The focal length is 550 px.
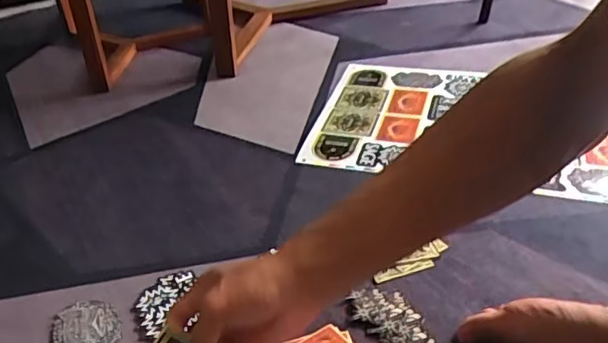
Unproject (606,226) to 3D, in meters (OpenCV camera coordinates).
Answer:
(0.322, 0.063, 0.627)

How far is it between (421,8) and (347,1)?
0.521 feet

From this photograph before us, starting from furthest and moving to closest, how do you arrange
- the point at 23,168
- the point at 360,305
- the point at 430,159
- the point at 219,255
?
1. the point at 23,168
2. the point at 219,255
3. the point at 360,305
4. the point at 430,159

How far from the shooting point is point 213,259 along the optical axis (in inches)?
23.51

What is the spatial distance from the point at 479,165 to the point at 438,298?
0.193 metres

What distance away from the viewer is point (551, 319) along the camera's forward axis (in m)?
0.446

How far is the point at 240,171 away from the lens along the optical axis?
729 millimetres

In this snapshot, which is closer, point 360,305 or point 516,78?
point 516,78

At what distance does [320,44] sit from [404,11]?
22.8cm

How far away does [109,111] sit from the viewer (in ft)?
2.932

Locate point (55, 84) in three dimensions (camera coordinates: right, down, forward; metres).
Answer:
(-0.425, -0.146, 0.914)

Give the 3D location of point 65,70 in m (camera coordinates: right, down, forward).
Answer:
(-0.412, -0.172, 0.928)

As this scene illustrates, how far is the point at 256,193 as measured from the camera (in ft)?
2.240

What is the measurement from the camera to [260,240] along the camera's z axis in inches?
24.97

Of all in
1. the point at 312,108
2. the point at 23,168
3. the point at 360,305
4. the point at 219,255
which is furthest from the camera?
the point at 312,108

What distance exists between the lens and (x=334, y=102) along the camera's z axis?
883 millimetres

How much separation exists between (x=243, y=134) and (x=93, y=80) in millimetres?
318

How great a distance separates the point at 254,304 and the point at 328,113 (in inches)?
19.70

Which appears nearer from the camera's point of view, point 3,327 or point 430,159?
point 430,159

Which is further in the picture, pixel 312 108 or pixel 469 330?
pixel 312 108

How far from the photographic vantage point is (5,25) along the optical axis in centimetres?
129.6

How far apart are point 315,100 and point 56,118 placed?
1.372ft

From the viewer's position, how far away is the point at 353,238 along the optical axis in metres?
0.399
